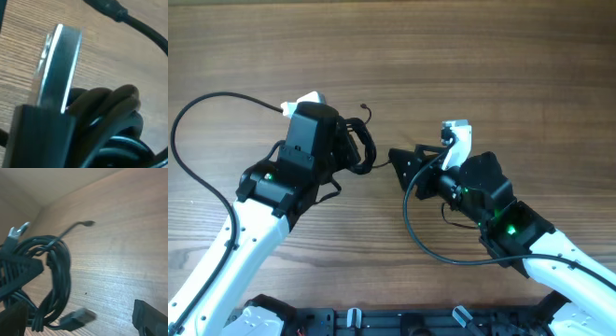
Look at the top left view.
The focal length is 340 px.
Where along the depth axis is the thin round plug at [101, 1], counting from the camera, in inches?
The depth of the thin round plug at [101, 1] is 13.3 in.
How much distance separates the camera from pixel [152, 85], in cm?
The depth of pixel [152, 85] is 37.3 cm.
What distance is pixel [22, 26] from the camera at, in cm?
Pixel [22, 26] lies at roughly 29.1 cm from the camera.
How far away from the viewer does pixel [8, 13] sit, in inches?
The z-distance from the camera to pixel [8, 13] is 11.2 in.
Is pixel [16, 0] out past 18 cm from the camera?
yes
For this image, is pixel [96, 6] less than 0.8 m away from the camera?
yes
